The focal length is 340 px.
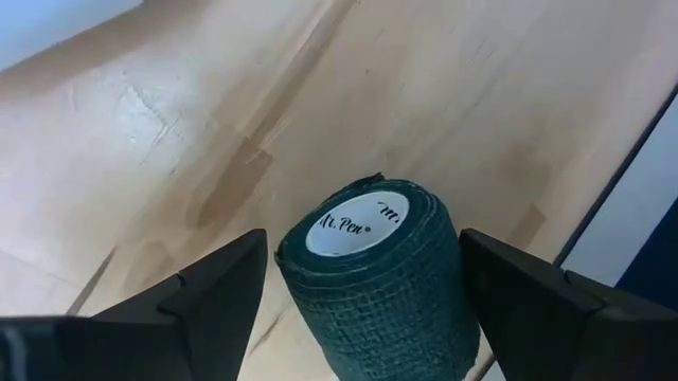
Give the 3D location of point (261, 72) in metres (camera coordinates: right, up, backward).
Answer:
(-0.022, 0.034, -0.098)

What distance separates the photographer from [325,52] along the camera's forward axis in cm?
10.1

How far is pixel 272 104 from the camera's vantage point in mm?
100

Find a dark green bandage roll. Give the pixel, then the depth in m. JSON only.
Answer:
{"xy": [382, 277], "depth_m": 0.075}

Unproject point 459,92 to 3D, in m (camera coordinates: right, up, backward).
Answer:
(0.041, 0.034, -0.117)

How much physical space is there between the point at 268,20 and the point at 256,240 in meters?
0.061

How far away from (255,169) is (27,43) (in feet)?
0.200

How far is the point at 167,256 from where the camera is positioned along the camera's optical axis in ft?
0.333

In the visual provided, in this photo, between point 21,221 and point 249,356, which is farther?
point 249,356

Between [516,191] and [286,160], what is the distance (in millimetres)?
91

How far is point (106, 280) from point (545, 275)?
114 mm

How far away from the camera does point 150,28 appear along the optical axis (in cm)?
8.7

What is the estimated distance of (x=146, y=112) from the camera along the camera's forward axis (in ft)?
0.300

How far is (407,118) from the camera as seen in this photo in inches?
4.48

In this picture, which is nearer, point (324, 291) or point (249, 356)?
point (324, 291)

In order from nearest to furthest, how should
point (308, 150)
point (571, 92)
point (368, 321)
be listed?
point (368, 321), point (308, 150), point (571, 92)

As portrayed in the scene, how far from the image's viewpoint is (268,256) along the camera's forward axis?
4.34 inches

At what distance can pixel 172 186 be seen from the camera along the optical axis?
0.320ft
